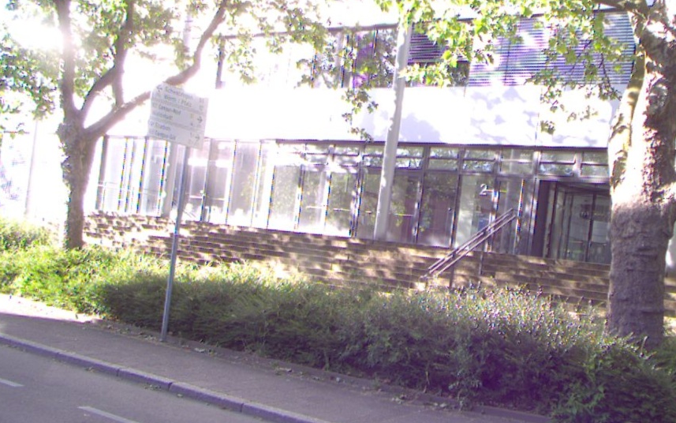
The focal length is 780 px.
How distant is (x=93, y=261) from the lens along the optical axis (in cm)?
1400

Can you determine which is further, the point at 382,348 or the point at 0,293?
the point at 0,293

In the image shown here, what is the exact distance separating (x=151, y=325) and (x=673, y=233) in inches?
300

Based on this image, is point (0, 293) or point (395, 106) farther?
point (395, 106)

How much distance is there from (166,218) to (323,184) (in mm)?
8190

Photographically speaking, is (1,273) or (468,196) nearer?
(1,273)

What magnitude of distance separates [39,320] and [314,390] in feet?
18.1

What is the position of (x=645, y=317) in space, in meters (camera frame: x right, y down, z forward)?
(3.40, 1.12, 8.31)

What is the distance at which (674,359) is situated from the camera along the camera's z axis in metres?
8.18

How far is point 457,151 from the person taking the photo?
29.3 meters

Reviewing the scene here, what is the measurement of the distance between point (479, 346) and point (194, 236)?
15408mm

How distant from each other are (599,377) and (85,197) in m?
10.1

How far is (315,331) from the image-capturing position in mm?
10365

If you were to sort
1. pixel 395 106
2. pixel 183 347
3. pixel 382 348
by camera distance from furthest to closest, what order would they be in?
1. pixel 395 106
2. pixel 183 347
3. pixel 382 348

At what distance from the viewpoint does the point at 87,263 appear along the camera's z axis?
13.9 meters

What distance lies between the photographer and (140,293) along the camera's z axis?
12.3 meters

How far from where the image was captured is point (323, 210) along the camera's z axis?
26759mm

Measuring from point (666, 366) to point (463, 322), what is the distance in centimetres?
233

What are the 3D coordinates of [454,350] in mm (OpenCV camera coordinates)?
(1389, 1592, 9064)

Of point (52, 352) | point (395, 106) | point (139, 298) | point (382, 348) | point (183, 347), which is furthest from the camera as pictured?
point (395, 106)

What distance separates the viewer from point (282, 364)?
10315 millimetres

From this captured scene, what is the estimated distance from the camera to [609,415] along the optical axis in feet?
25.5

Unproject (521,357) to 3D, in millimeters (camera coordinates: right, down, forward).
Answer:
(2039, 1558, 8414)
